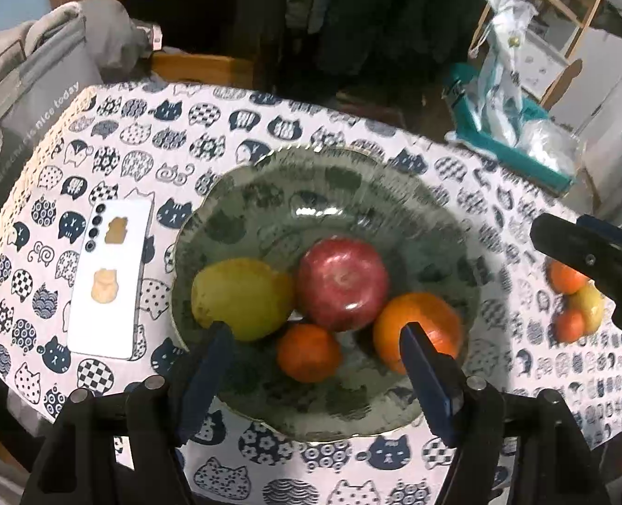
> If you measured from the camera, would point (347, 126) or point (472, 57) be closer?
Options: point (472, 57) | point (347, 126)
point (347, 126)
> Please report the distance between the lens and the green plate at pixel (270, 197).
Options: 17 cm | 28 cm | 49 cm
28 cm
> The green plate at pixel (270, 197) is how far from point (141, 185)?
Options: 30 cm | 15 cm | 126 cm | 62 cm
15 cm
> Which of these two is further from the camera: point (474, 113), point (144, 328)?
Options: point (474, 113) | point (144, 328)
point (474, 113)
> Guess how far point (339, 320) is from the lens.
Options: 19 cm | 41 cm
19 cm
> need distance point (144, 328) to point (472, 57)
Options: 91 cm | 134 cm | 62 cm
62 cm
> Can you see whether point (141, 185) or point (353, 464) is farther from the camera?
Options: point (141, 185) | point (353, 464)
point (141, 185)
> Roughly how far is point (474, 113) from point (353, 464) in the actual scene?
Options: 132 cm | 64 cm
64 cm
